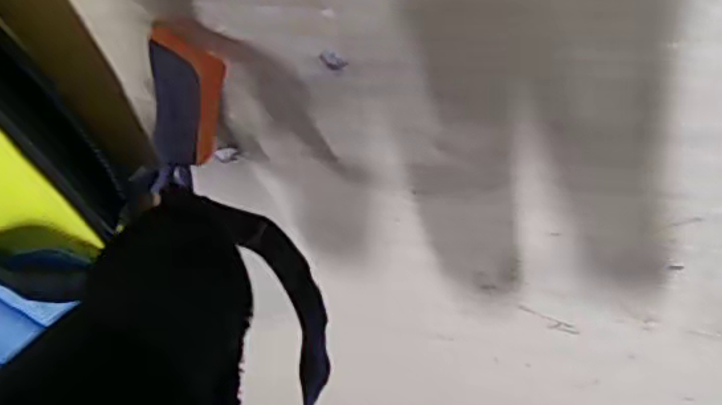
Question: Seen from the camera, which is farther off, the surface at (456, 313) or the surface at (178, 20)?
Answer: surface at (456, 313)

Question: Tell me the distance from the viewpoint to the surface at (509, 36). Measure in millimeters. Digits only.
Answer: 123

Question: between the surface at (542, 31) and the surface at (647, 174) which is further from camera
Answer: surface at (647, 174)

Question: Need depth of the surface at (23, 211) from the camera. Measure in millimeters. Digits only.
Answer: 157

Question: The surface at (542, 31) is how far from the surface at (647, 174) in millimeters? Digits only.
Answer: 40

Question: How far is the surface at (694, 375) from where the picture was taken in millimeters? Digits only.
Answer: 208

